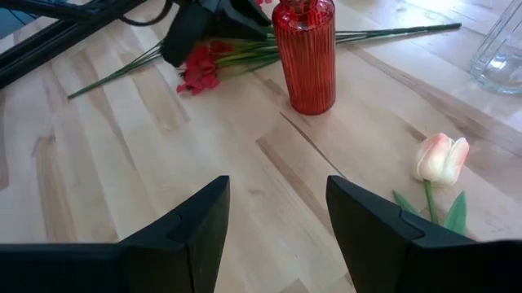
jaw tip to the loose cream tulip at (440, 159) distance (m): 0.17
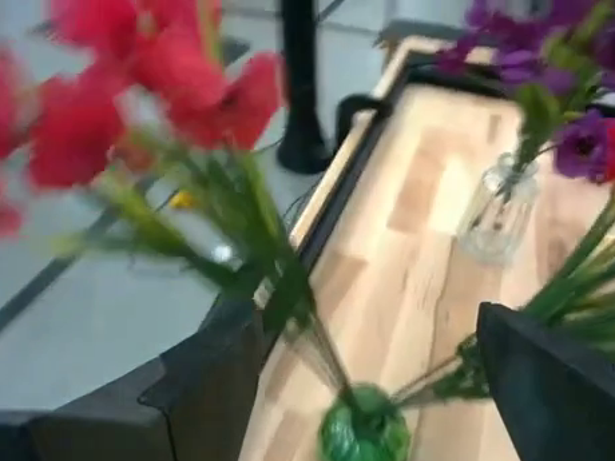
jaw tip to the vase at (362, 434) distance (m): 0.20
